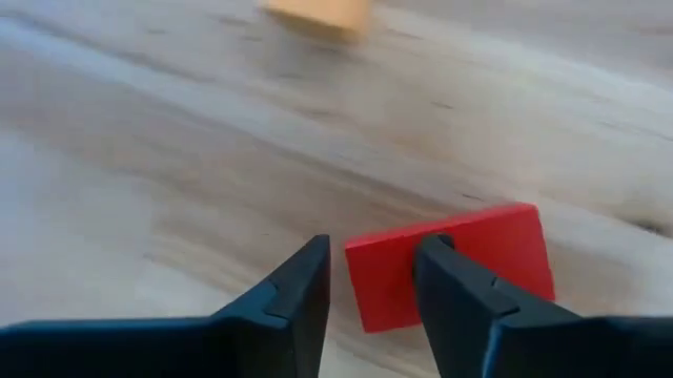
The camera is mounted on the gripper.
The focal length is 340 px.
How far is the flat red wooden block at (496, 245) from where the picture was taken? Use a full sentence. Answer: In this image, the depth of the flat red wooden block at (496, 245) is roughly 0.101 metres.
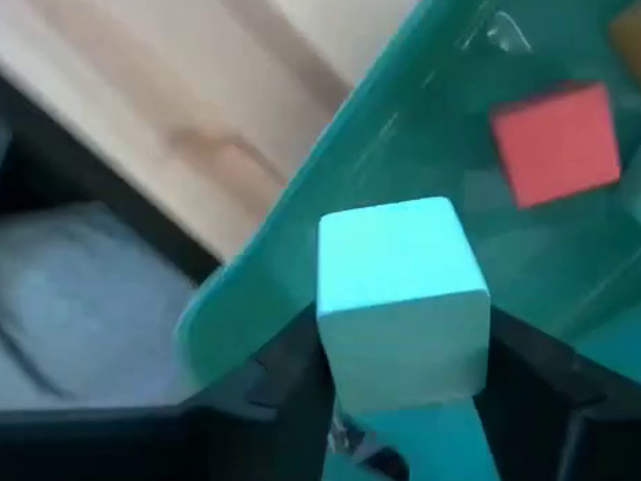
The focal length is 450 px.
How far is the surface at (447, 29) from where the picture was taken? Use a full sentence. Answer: In this image, the depth of the surface at (447, 29) is roughly 0.141 metres.
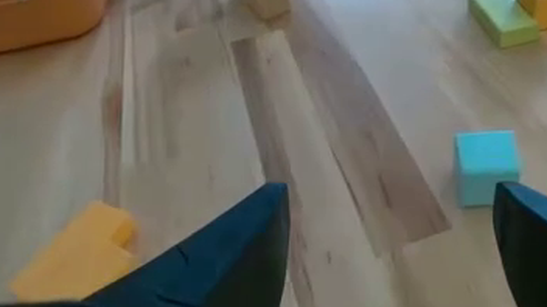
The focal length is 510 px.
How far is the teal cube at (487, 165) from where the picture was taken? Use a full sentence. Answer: In this image, the depth of the teal cube at (487, 165) is roughly 0.242 metres.
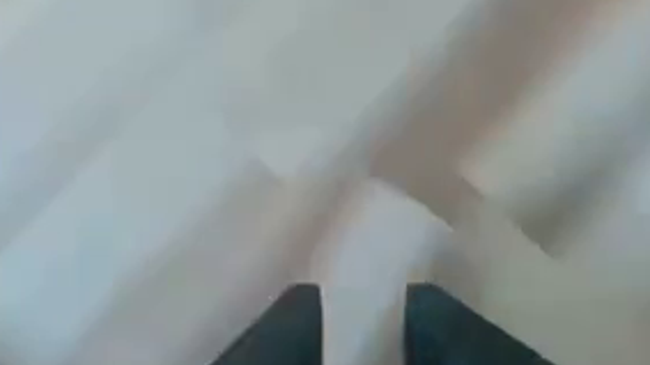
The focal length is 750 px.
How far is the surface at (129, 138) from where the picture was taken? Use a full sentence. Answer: In this image, the depth of the surface at (129, 138) is roughly 0.300 metres.
